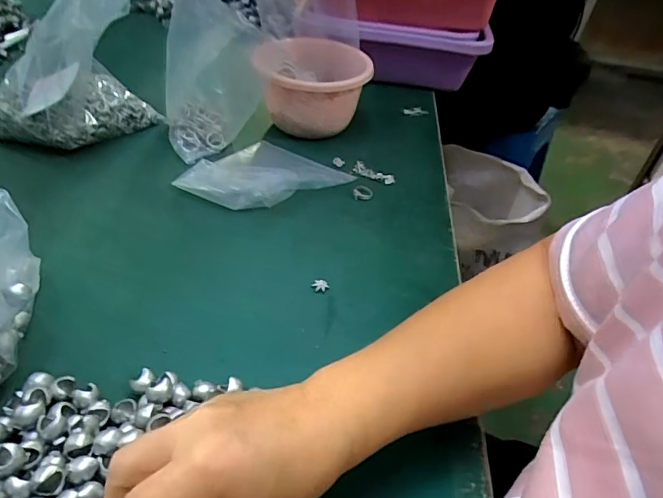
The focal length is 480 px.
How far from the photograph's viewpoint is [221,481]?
0.704 feet

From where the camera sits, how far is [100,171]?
539 millimetres

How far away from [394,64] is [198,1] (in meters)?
0.458

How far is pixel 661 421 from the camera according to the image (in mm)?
181

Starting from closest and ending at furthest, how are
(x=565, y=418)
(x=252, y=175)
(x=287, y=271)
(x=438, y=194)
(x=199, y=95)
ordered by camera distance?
1. (x=565, y=418)
2. (x=287, y=271)
3. (x=252, y=175)
4. (x=438, y=194)
5. (x=199, y=95)

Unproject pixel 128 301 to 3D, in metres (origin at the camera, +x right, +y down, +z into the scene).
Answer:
(-0.175, 0.045, 0.410)

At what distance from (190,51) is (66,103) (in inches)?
6.20

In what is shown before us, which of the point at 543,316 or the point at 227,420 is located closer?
the point at 227,420

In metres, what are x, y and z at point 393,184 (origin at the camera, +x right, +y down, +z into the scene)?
(0.073, -0.076, 0.565)

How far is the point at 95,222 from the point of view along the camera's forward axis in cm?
47.1

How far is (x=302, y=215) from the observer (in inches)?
19.55

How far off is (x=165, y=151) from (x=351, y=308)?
316 mm

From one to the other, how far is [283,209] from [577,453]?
1.159 ft

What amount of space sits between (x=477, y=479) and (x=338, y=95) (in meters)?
0.422

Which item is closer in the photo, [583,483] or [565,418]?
[583,483]

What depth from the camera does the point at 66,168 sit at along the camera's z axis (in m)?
0.538

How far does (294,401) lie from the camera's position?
25.6cm

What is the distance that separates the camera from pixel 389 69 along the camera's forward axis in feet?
2.374

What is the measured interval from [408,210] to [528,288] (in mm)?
248

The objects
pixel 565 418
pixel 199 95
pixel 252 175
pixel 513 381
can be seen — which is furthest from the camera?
pixel 199 95

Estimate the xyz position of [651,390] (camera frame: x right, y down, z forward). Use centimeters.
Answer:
(12.6, 5.5, 18.7)

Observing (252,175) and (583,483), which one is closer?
(583,483)

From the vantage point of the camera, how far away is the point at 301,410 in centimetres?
24.9
